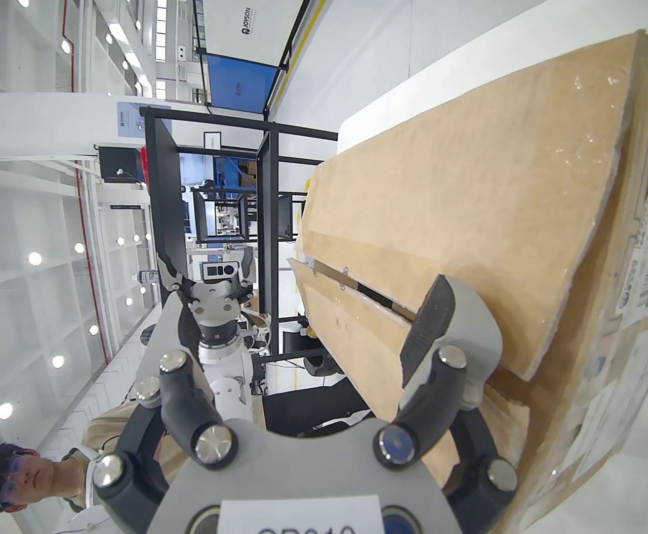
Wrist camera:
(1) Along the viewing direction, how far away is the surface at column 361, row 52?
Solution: It's roughly 162.5 cm from the lens.
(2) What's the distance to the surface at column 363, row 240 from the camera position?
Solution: Roughly 18.7 cm from the viewpoint.
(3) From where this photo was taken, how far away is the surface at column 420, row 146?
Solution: 13.6 cm, roughly.
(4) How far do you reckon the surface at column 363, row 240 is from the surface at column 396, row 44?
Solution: Somewhere around 170.5 cm.
